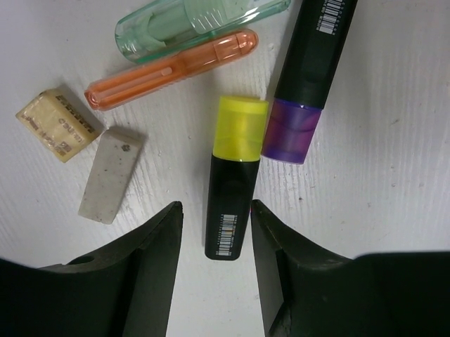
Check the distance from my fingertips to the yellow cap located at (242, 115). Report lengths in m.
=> My estimate: 0.050 metres.
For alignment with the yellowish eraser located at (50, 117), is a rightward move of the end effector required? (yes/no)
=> No
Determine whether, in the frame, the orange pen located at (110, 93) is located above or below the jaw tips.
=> In the frame, the orange pen located at (110, 93) is above the jaw tips.
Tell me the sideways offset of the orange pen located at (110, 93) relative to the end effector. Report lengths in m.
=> Roughly 0.048 metres to the left.
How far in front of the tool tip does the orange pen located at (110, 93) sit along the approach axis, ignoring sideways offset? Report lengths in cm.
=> 2.7 centimetres more.
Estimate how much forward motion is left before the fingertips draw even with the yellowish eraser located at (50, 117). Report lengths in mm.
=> That'd be 28 millimetres.
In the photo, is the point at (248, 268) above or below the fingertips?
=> The point at (248, 268) appears below the fingertips in the photo.
